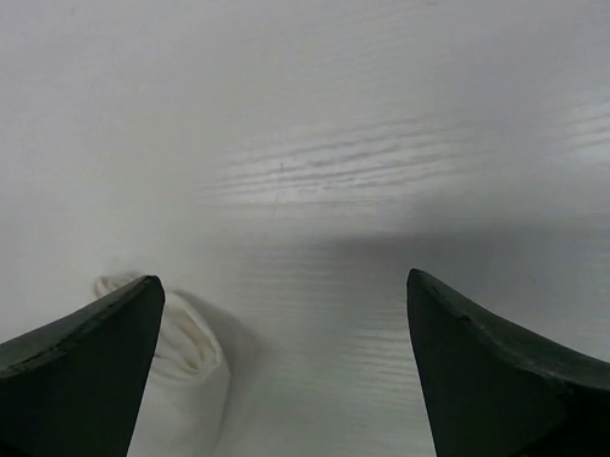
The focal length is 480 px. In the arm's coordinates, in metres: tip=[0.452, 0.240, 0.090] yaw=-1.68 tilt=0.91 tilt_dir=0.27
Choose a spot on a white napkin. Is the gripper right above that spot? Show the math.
White napkin: at (182, 406)
Spot straight below the gripper: (345, 263)
Offset right in the picture: about -0.070 m
Offset up in the picture: about -0.065 m
Picture right, in the arm's axes = (cos(yaw), sin(yaw)) = (cos(-1.68), sin(-1.68)) = (-0.109, -0.994)
Picture up, in the arm's axes = (-sin(yaw), cos(yaw)) = (0.994, -0.109)
Move = offset right * picture right + offset up * picture up = -0.070 * (-0.109, -0.994) + (-0.065) * (0.994, -0.109) = (-0.057, 0.077) m
New position = tip + move = (0.452, 0.240) + (-0.057, 0.077) = (0.395, 0.317) m
Distance to move = sqrt((-0.057)^2 + 0.077^2) = 0.096 m
Lined up (within 0.02 m)? 0.096 >= 0.02, so no
